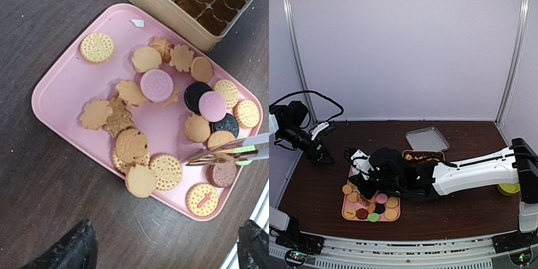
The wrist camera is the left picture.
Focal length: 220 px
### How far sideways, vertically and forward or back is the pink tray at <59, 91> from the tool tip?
14.3 cm to the left, then 1.3 cm up, then 19.2 cm forward

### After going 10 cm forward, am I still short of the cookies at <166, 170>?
Yes

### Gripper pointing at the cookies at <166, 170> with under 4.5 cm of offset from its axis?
No

